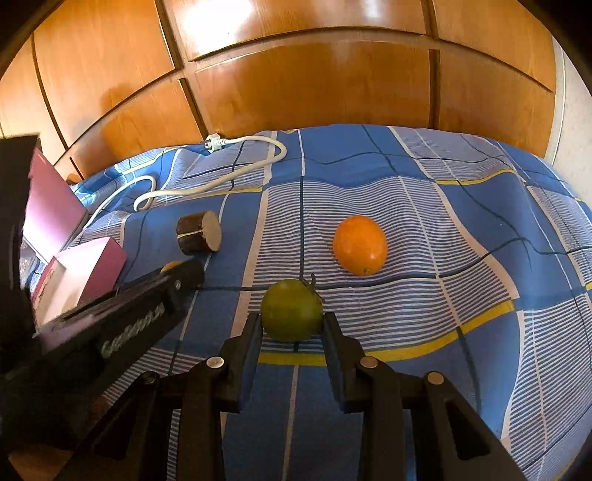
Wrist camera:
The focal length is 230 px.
- is there an orange fruit here
- yep
